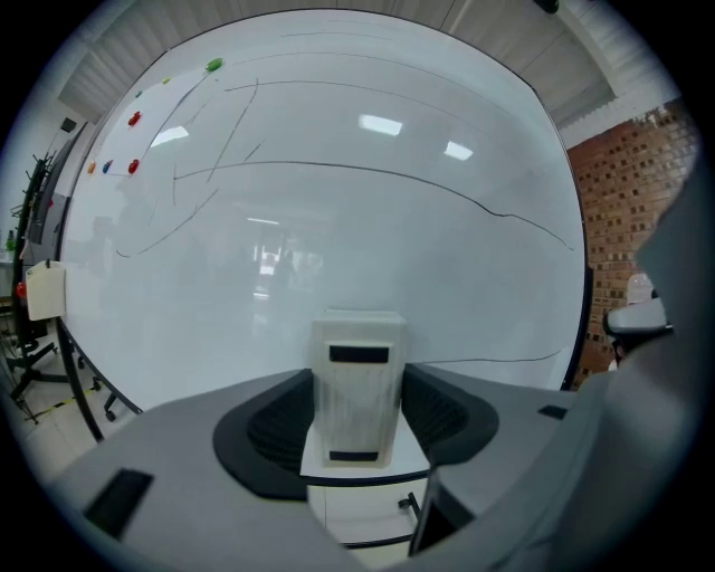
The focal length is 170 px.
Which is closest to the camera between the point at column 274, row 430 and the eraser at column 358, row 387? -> the point at column 274, row 430
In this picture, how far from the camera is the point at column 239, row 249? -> 10.9 cm
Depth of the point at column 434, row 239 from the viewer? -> 12.5 cm
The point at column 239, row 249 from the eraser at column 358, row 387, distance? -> 12.1 cm
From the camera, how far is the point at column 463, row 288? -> 12.9 cm
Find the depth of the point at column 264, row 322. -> 11.2 cm
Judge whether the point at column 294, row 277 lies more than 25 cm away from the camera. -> nope
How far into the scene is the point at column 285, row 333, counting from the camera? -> 11.4 cm
